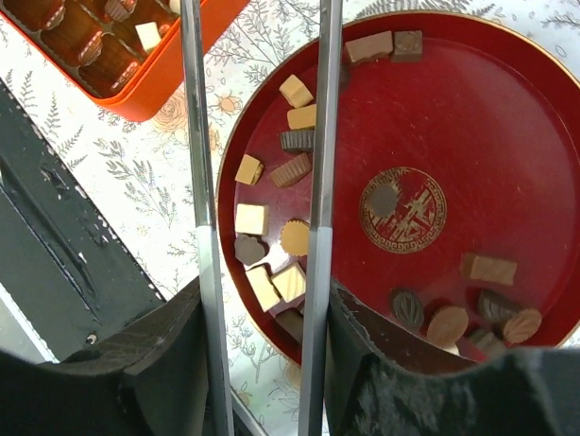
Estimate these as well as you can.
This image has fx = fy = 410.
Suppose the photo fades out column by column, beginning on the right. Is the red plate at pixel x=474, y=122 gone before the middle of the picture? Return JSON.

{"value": "yes"}

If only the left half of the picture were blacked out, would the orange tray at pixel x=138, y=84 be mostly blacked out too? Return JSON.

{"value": "yes"}

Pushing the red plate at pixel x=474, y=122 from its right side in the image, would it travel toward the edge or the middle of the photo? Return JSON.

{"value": "the middle"}

